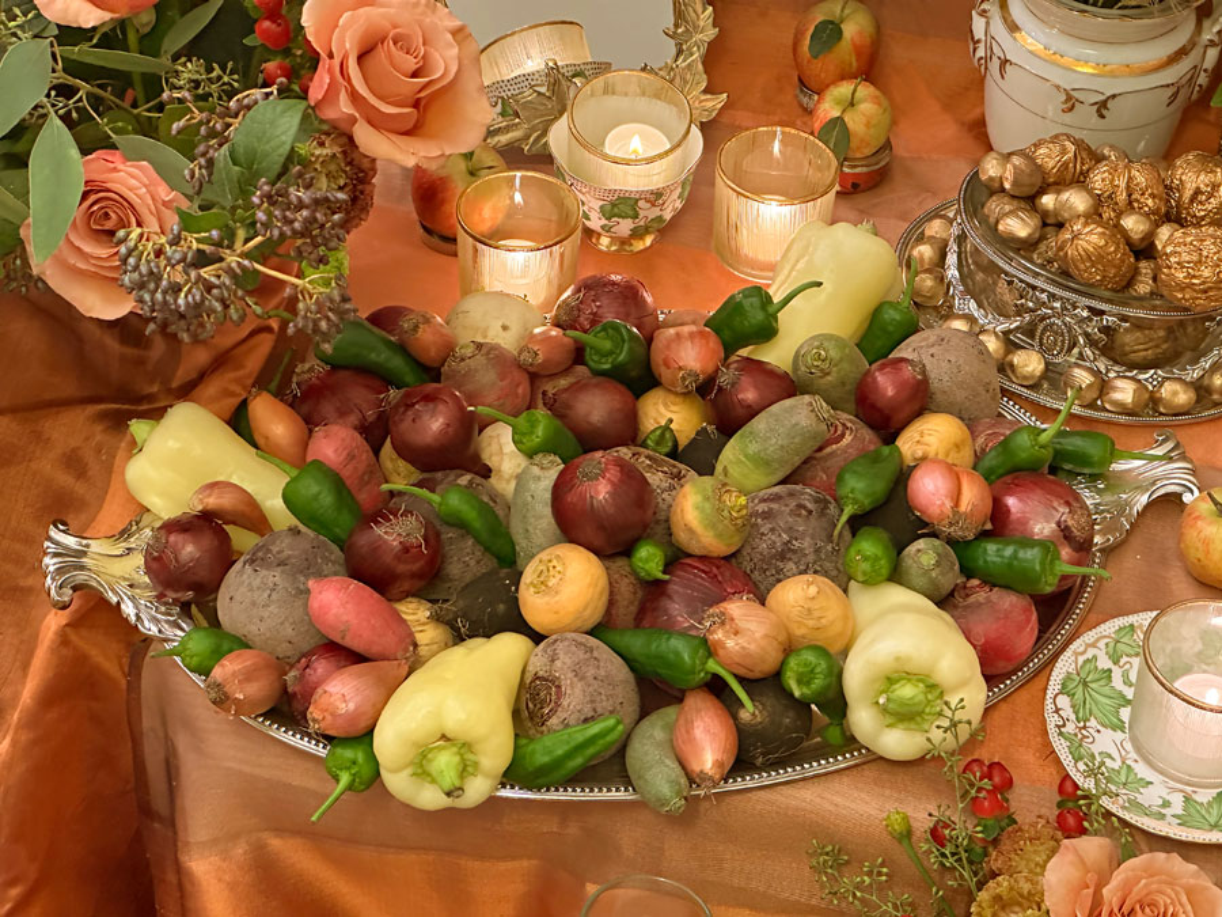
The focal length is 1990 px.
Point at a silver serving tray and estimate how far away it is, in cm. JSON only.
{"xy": [613, 775], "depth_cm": 106.4}
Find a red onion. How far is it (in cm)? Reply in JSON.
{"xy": [693, 594], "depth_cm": 108.2}
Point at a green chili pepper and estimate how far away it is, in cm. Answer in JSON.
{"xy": [670, 658], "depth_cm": 104.7}
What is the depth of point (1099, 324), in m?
1.26
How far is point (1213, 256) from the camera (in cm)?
120.3
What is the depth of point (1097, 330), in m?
1.26
